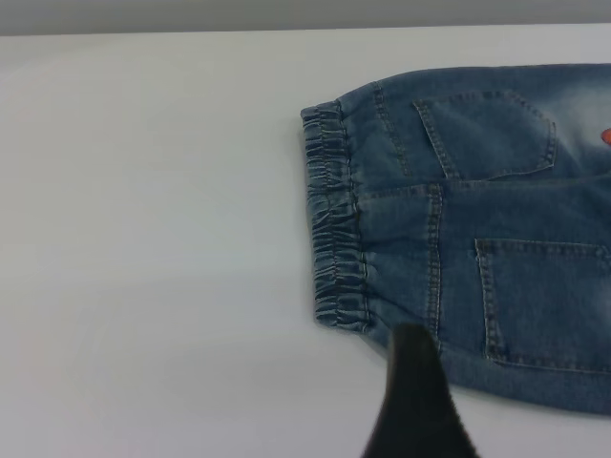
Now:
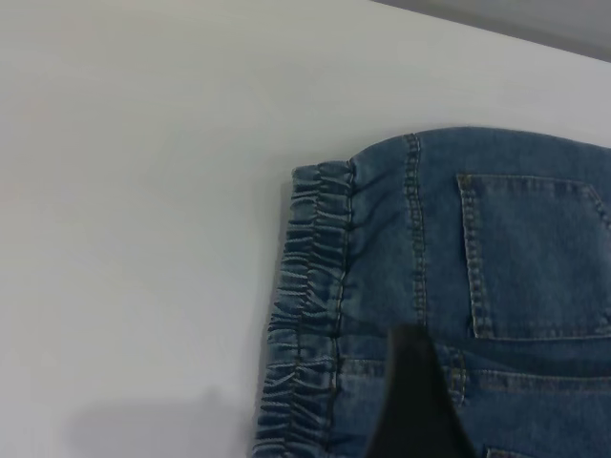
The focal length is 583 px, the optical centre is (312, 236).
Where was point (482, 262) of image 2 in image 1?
[443, 144]
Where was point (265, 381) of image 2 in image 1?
[312, 223]
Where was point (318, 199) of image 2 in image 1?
[320, 123]
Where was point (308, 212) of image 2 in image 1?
[316, 131]
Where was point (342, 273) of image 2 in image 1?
[347, 160]
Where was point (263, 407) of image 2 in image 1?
[314, 238]
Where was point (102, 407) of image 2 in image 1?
[213, 261]
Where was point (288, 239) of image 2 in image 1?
[307, 150]
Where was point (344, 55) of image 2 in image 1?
[320, 60]
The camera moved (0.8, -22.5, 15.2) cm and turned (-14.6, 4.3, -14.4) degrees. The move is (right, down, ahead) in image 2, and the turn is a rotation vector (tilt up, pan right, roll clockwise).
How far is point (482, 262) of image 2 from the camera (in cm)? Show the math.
In image 1: (443, 144)
Lens distortion: small
Without the rotation = (443, 144) rotated by (14.6, -4.3, 14.4) degrees = (444, 19)
Shift in y = 19 - 262 = -243 px
Pixels from centre = 19 - 236 = -217 px
Depth = (focal length * move down - pixels from centre * move ahead) / shift = (583 * (-22.5) - (-217) * 15.2) / (-243) = (-13117.5 - (-3298.4)) / (-243) = -9819.1 / (-243) = 40.4 cm
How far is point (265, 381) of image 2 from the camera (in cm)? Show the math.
In image 1: (312, 223)
Lens distortion: small
Without the rotation = (312, 223) rotated by (14.6, -4.3, 14.4) degrees = (290, 66)
Shift in y = 66 - 381 = -315 px
Pixels from centre = 66 - 236 = -170 px
Depth = (focal length * move down - pixels from centre * move ahead) / shift = (583 * (-22.5) - (-170) * 15.2) / (-315) = (-13117.5 - (-2584)) / (-315) = -10533.5 / (-315) = 33.4 cm
